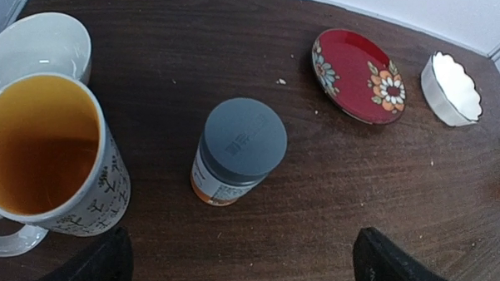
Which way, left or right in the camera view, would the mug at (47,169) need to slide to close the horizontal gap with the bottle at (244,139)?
right
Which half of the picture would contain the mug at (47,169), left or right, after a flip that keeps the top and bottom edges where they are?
right
